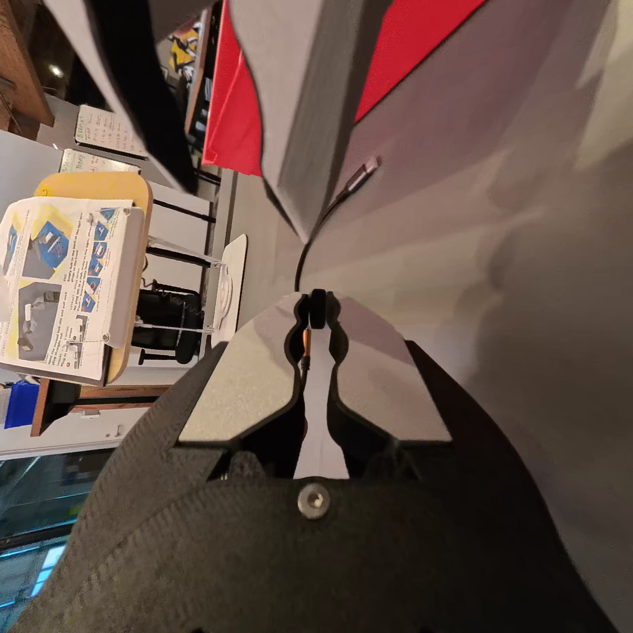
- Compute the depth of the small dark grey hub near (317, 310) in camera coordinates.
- Roughly 131 millimeters.
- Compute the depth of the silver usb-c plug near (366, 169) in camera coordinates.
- Roughly 211 millimeters.
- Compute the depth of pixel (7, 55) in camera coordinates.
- Roughly 4166 millimeters.
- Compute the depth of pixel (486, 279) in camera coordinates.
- Roughly 130 millimeters.
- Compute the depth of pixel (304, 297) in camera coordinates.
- Roughly 122 millimeters.
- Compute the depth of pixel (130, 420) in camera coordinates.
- Roughly 3515 millimeters.
